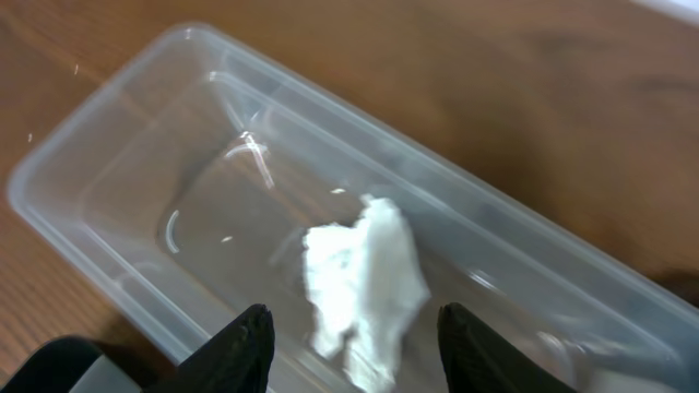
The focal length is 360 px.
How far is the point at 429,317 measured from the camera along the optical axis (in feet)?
0.756

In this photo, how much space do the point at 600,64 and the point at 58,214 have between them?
39.8cm

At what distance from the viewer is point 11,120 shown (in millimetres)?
300

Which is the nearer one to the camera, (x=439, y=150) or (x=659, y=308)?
(x=659, y=308)

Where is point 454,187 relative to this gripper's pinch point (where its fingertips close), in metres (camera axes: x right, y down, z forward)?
(0.049, -0.038, 0.070)

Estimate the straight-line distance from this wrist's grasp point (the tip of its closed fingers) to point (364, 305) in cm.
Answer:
12.6

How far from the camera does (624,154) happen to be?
270mm

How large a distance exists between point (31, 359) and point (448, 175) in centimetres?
24.2

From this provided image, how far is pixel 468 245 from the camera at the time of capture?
0.208 m

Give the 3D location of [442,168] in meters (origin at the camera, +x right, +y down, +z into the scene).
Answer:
(0.041, -0.013, 0.161)

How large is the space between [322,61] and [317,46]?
1.8cm

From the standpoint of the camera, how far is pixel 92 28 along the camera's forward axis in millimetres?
334

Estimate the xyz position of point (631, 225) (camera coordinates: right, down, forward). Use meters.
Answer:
(0.199, 0.020, 0.250)

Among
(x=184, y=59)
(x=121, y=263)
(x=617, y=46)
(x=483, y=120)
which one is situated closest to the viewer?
(x=121, y=263)

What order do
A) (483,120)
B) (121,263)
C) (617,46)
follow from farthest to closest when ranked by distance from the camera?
(617,46) → (483,120) → (121,263)

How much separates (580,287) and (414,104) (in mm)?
182

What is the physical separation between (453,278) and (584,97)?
191 millimetres

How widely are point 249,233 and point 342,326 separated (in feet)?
0.306

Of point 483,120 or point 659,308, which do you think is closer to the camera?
point 659,308

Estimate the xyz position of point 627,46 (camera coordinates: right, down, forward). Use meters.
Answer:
(0.239, -0.131, 0.305)

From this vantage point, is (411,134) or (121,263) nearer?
(121,263)

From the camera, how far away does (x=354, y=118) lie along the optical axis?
173mm

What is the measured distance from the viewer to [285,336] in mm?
229

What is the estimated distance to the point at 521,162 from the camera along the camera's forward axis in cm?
27.1

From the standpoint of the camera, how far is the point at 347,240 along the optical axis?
0.231m

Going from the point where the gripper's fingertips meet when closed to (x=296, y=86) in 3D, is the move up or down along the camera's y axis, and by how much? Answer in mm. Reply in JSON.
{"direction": "up", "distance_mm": 90}

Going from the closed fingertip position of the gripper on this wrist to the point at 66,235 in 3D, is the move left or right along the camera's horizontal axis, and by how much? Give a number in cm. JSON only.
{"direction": "left", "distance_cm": 12.9}
